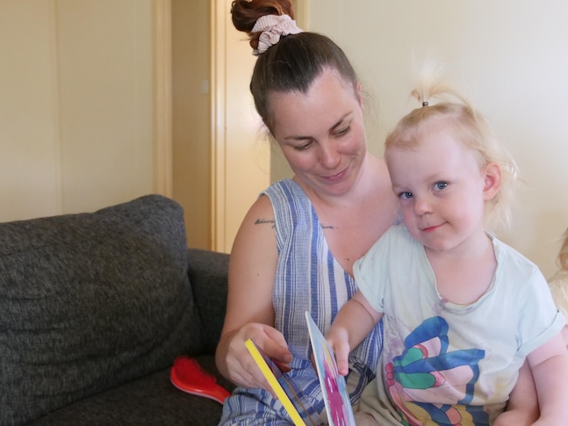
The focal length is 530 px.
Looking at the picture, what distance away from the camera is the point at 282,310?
1.21m

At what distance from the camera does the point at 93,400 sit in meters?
1.58

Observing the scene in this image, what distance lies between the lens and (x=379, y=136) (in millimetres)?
2150

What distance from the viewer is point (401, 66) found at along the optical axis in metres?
2.07

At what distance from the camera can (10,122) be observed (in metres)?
3.64

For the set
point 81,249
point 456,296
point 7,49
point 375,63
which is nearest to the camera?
point 456,296

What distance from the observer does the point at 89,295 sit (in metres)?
1.57

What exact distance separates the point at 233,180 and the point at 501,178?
3.34 metres

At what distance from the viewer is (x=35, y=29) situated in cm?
377

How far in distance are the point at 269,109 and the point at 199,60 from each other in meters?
3.04

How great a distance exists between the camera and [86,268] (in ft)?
5.23

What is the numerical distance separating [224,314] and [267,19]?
1.05 m

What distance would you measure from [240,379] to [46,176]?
3.36 metres

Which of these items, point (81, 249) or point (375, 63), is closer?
point (81, 249)

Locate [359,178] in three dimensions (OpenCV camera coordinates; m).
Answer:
(0.18, -0.08, 1.25)

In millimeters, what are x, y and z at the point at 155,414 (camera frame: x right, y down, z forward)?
(-363, 571, 1537)

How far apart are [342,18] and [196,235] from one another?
2.47 m

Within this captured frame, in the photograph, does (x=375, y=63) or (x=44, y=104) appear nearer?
(x=375, y=63)

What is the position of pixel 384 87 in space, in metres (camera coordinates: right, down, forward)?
(0.40, -0.50, 2.12)

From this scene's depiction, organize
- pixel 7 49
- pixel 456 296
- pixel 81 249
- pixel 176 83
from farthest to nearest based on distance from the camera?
pixel 176 83 → pixel 7 49 → pixel 81 249 → pixel 456 296

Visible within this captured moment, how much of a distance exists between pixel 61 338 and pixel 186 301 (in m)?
0.46

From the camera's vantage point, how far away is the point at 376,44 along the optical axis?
83.9 inches

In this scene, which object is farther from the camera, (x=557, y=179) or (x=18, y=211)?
(x=18, y=211)
